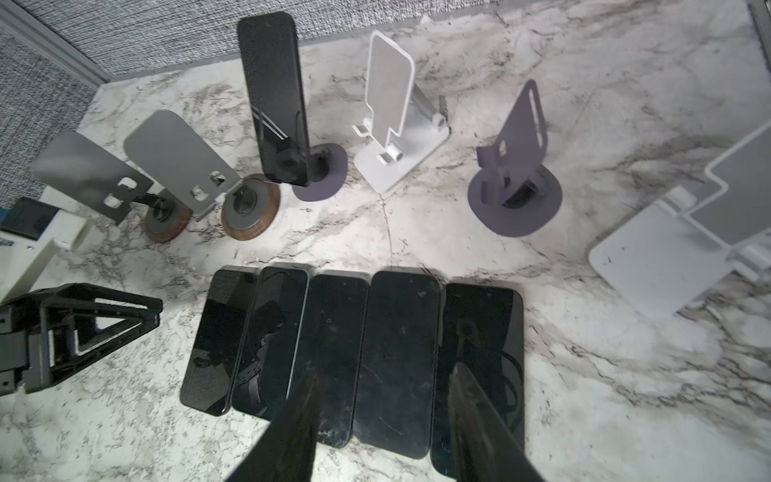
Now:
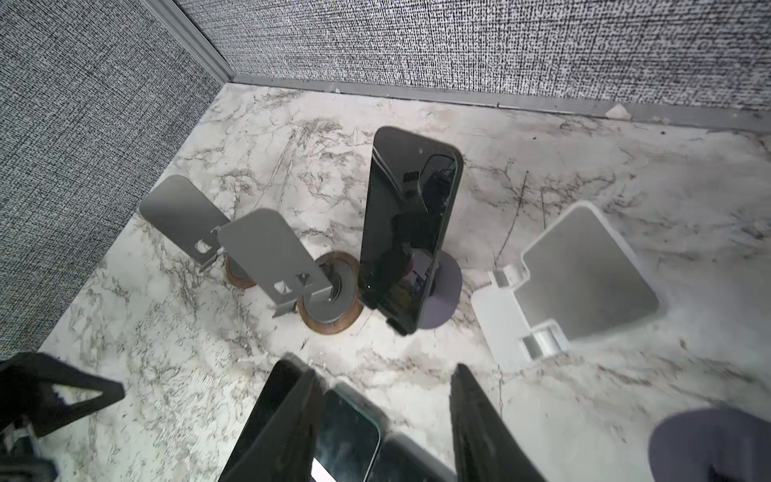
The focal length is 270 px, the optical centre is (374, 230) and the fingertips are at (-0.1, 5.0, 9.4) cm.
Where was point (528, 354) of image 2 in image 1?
[385, 161]
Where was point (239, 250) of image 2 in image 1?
[146, 161]
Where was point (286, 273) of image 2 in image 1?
[198, 177]
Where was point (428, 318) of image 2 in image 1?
[328, 190]
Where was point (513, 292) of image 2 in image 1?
[371, 134]
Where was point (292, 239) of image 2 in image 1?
[195, 138]
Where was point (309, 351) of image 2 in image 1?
[241, 257]
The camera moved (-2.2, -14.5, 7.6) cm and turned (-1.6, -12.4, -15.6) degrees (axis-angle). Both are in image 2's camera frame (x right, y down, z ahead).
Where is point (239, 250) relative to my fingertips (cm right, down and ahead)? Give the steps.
Match in image 1: (146, 161)
Lens distortion: small
Without the rotation = (146, 161) rotated by (1.6, 12.4, 15.6) degrees = (253, 118)
Shift in y = 118 − 250 = -132 px
Pixels from centre = 118 − 230 = -112 px
Depth = (focal length × move down − pixels from centre × move ahead) / shift = (270 × (-14.5) − (-112) × 7.6) / (-132) = (-3915 − (-851.2)) / (-132) = -3063.8 / (-132) = 23.2 cm
Right of the camera = (x − centre x) × depth / focal length = (239 − 374) × 23.2 / 270 = -11.6 cm
Down from the camera = (y − centre y) × depth / focal length = (250 − 230) × 23.2 / 270 = 1.7 cm
From the fingertips = (right, down, depth) − fingertips = (-11.6, 1.7, 23.2) − (-0.1, 5.0, 9.4) = (-11.5, -3.3, 13.8) cm
Is that point where the fingertips would close? no
